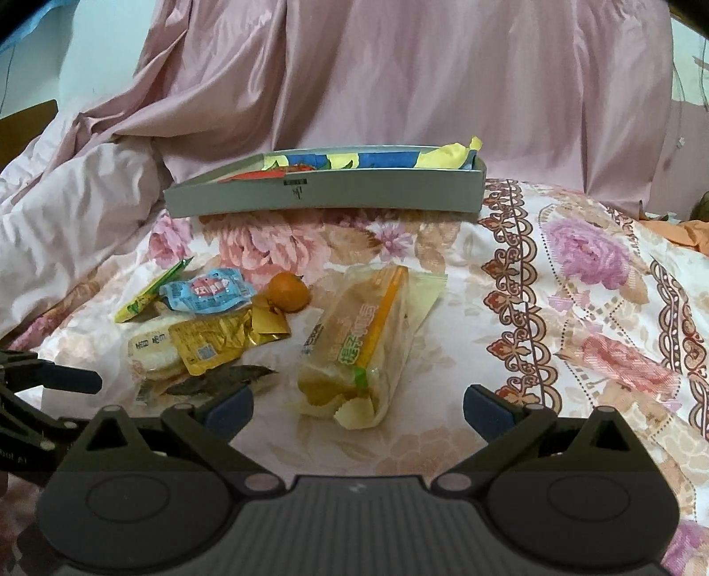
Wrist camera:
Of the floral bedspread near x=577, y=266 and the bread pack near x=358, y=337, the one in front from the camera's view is the bread pack.
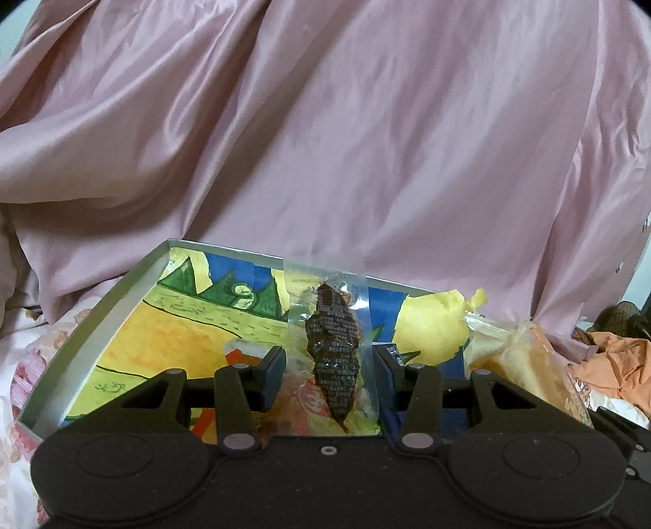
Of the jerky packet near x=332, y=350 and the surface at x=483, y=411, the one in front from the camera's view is the surface at x=483, y=411.
